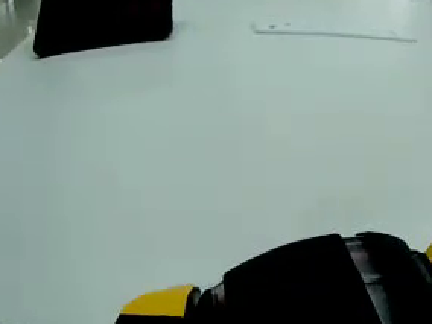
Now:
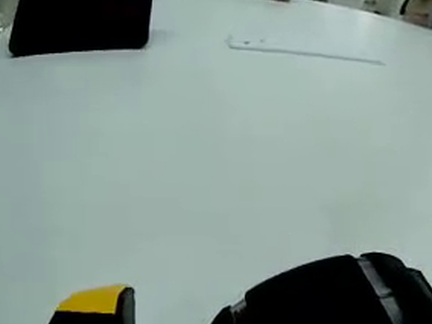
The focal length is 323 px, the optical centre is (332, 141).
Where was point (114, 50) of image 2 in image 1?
[138, 44]
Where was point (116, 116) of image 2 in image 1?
[137, 107]
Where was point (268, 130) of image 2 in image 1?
[290, 112]
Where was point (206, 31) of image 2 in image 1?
[230, 19]
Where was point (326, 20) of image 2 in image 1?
[354, 2]
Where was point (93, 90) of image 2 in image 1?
[115, 84]
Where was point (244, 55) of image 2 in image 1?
[268, 40]
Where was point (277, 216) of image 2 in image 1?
[294, 200]
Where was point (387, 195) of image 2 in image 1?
[412, 176]
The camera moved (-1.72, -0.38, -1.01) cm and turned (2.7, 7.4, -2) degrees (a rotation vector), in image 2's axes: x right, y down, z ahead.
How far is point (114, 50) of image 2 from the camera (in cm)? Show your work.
Same point in image 1: (138, 44)
Lens distortion: too large to triangulate
Depth by eye ~ 36.8 cm
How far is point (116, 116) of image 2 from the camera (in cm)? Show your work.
Same point in image 1: (137, 107)
Lens distortion: too large to triangulate
Depth by eye ~ 25.7 cm
